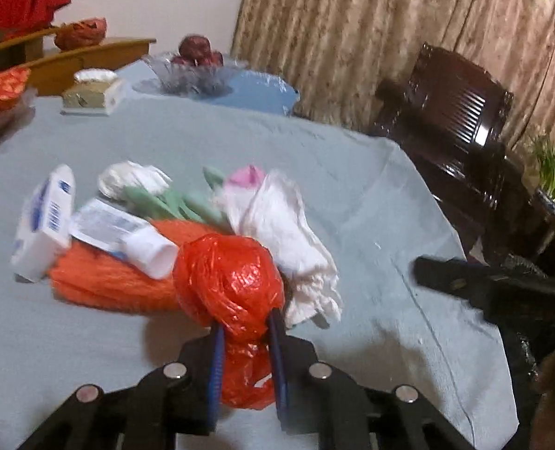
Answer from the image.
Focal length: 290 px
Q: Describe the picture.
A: A black gripper is at a crumpled red plastic item above a grey table, with more bags, packets and small boxes behind it and a dark chair to the right.
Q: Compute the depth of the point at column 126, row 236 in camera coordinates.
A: about 171 millimetres
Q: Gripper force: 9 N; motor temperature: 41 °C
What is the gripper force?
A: 9 N
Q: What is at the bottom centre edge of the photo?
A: A black robot gripper
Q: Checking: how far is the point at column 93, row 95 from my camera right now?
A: about 428 millimetres
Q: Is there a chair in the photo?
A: Yes, there is a dark chair beside the table.
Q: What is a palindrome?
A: A palindrome is a word or phrase that reads the same forwards and backwards.
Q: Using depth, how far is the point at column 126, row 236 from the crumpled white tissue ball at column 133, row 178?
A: about 116 millimetres
